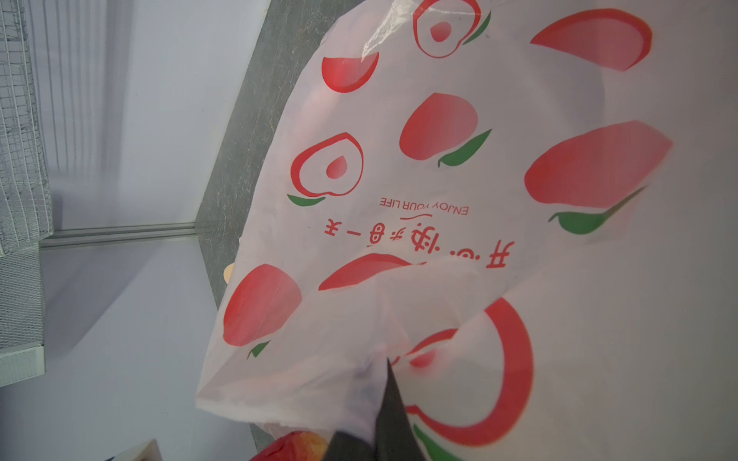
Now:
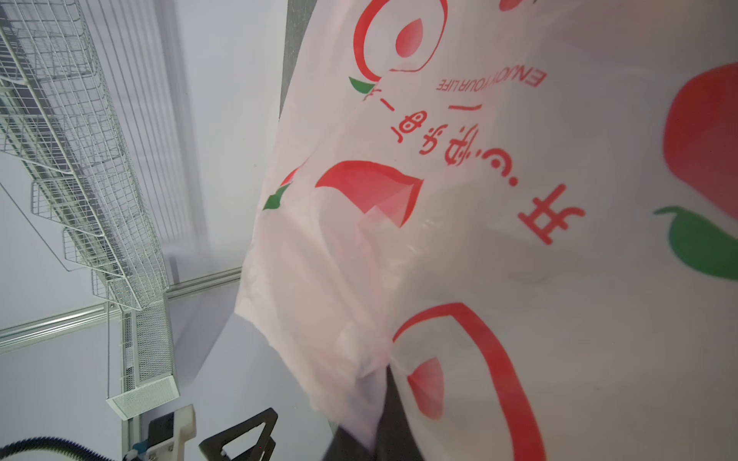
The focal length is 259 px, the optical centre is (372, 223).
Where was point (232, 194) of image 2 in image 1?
[165, 137]
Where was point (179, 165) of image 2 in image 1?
[99, 81]
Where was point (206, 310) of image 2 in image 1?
[98, 270]
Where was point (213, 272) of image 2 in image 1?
[115, 224]
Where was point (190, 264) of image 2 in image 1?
[84, 209]
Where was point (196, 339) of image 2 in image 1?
[79, 303]
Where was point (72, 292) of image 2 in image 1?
out of view
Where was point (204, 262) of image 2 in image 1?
[106, 210]
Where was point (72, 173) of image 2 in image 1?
out of view
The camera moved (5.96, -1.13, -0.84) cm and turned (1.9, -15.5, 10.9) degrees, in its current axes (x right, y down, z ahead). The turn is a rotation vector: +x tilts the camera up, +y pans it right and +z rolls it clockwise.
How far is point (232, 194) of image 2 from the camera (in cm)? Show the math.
Same point in image 1: (165, 137)
Lens distortion: small
Without the rotation = (165, 137) rotated by (-1.9, 15.5, -10.9) degrees = (253, 187)
Disparity in x = 253 − 232 = 21 px
Pixels from centre = 253 − 372 = -119 px
Depth = (focal length × move right − pixels from centre × move ahead) ÷ disparity = (259 × 5.96 − (-119) × (-0.84)) ÷ 21 = (1543.64 − 99.96) ÷ 21 = 1443.68 ÷ 21 = 68.7 cm
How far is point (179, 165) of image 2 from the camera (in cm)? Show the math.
Same point in image 1: (99, 81)
Lens distortion: small, but non-square pixels can throw off triangulation
Depth by eye ≈ 56.3 cm
